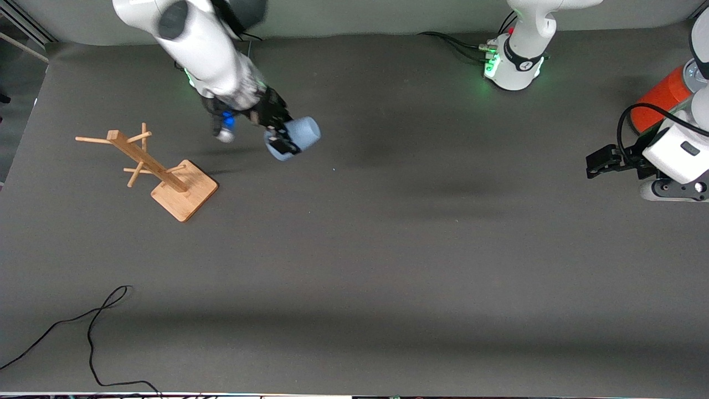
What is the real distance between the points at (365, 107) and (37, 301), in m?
1.146
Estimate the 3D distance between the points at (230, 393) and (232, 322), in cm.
17.7
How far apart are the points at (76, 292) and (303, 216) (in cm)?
69.1
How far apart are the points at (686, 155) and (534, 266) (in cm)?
61.9
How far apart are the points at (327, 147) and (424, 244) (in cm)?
43.9
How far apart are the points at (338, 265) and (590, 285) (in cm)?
69.9
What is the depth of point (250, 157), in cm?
117.8
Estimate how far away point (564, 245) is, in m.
1.034
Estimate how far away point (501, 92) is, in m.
1.226
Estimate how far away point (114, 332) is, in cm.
100.2
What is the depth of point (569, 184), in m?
1.097
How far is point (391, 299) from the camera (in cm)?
100.8
